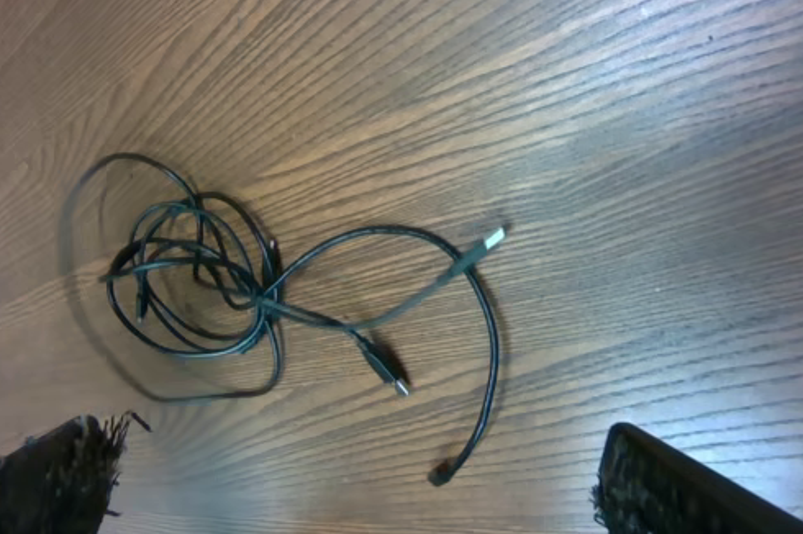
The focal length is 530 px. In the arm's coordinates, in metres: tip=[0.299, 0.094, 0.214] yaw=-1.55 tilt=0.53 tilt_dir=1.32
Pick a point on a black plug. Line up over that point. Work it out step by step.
Black plug: pixel (381, 359)
Where the gripper would land: (573, 212)
Offset right in the picture ~ -0.113 m
Offset up in the picture ~ -0.117 m
Picture right, in the arm's axes = (cos(yaw), sin(yaw)) = (cos(-1.55), sin(-1.55)) = (0.021, -1.000)
Picture up, in the arm's axes = (-sin(yaw), cos(yaw)) = (1.000, 0.021)
Move = offset right * picture right + offset up * picture up = -0.113 * (0.021, -1.000) + (-0.117) * (1.000, 0.021) = (-0.119, 0.111) m
Goal = tip + move = (0.299, 0.094) + (-0.119, 0.111) = (0.180, 0.205) m
Distance to move = sqrt((-0.119)**2 + 0.111**2) = 0.163 m
Lined up before moving (within 0.02 m)? 0.163 >= 0.02, so no
